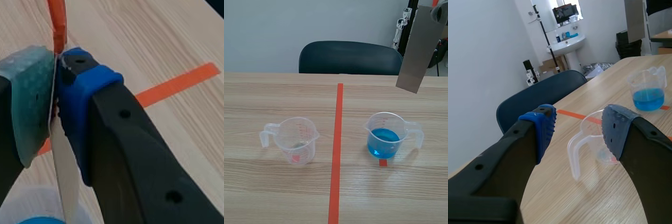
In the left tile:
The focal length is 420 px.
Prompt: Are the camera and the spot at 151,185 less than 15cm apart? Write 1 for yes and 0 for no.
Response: 1

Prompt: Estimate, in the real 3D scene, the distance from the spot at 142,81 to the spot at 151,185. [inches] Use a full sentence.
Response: The segment joining the spot at 142,81 and the spot at 151,185 has a length of 17.2in.

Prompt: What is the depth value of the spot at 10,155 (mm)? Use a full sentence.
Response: The estimated depth of the spot at 10,155 from the camera is 104mm.

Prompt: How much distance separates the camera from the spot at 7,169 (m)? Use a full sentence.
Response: The range from the camera to the spot at 7,169 is 0.104m.

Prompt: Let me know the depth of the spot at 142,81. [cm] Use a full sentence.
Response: The range from the camera to the spot at 142,81 is 50.5cm.

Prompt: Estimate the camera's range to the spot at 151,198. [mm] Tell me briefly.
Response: The spot at 151,198 is at a depth of 68mm.

